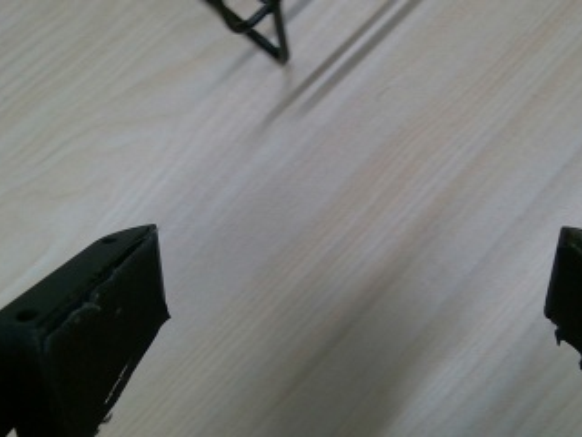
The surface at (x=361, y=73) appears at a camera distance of 163 mm.
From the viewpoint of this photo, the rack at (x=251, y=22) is 170 mm away.
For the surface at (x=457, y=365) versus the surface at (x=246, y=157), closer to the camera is the surface at (x=457, y=365).
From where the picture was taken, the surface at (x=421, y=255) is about 145 mm away.
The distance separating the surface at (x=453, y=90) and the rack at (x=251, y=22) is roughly 90 mm.
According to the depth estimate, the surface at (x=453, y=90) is 158 mm from the camera.
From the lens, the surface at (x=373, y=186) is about 152 mm away.
